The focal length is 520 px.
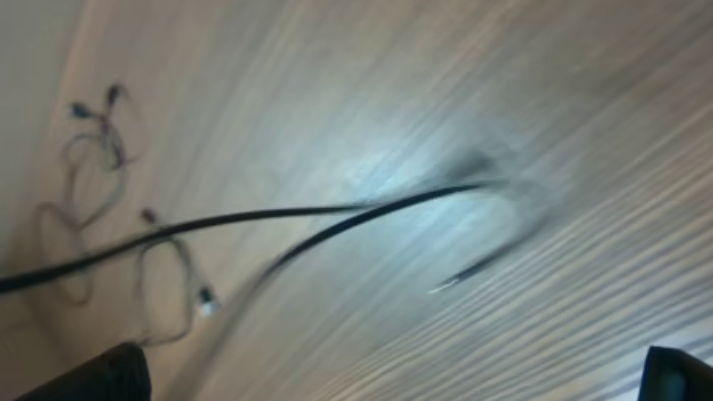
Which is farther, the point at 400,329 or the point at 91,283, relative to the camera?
the point at 91,283

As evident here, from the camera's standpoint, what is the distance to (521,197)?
35.6 cm

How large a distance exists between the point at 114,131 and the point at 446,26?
0.45 meters

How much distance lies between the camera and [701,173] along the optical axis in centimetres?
28.4

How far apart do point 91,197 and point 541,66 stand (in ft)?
2.03

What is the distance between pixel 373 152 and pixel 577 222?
0.17 metres

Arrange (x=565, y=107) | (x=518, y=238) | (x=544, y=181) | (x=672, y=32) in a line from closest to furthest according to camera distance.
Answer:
1. (x=672, y=32)
2. (x=565, y=107)
3. (x=544, y=181)
4. (x=518, y=238)

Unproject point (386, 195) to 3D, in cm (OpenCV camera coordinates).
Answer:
(2.6, -0.4, 42.6)

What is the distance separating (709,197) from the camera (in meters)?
0.29

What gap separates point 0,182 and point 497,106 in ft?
2.45

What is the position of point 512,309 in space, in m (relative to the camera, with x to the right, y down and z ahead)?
(0.119, 0.082, 0.386)

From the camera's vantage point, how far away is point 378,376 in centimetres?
49.2

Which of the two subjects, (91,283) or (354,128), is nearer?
(354,128)

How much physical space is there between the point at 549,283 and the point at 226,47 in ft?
1.15

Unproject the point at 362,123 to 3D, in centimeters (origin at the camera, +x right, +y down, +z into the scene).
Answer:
(0.6, -6.2, 42.0)

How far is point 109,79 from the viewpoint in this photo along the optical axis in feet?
2.02

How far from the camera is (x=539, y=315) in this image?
14.71 inches

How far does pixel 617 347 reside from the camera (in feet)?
1.13

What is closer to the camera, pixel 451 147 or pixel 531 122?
pixel 531 122

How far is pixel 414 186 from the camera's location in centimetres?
40.7

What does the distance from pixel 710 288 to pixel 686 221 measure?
45 millimetres

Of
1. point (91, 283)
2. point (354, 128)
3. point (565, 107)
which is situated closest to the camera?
point (565, 107)

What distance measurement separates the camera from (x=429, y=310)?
1.423ft
